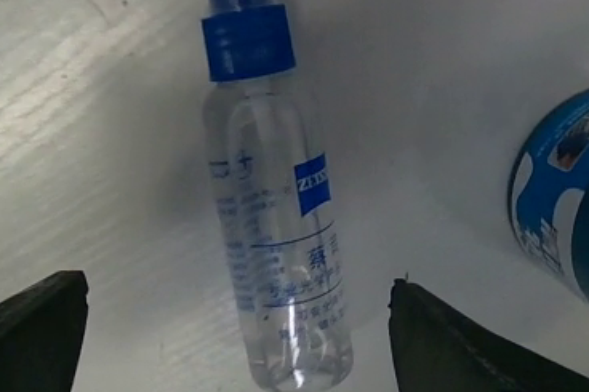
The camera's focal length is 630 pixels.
The side offset from the fingertips to the blue cap works out to 0.3 centimetres to the right.
In the pointing direction, the distance still to close between the jaws and the blue cap is 5.0 centimetres.
